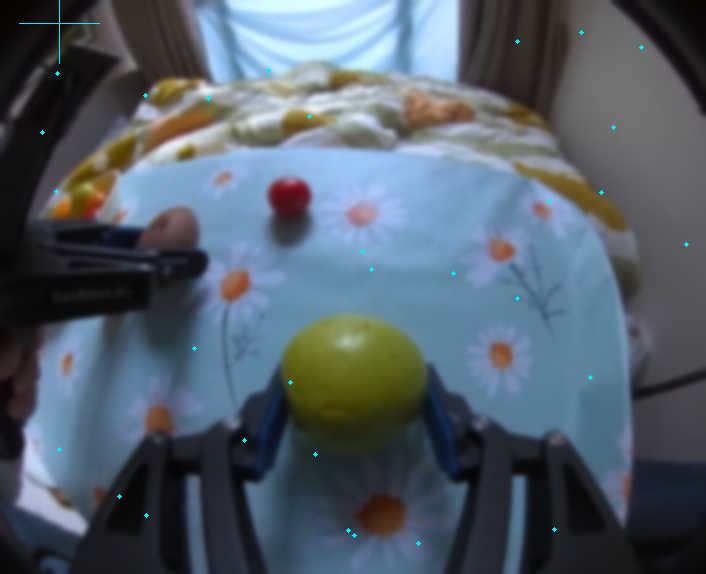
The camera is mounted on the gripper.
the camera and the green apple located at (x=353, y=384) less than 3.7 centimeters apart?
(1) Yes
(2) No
2
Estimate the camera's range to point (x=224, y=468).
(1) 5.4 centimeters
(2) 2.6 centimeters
1
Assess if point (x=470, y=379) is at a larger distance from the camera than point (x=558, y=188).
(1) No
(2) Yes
1
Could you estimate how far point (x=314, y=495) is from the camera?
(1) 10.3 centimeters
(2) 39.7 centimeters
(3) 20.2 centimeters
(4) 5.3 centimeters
1
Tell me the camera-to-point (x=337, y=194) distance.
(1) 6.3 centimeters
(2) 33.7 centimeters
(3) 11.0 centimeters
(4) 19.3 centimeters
4
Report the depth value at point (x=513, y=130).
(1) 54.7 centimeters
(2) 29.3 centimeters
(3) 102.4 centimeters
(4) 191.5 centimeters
1
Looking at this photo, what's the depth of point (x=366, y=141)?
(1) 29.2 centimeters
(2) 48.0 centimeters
2
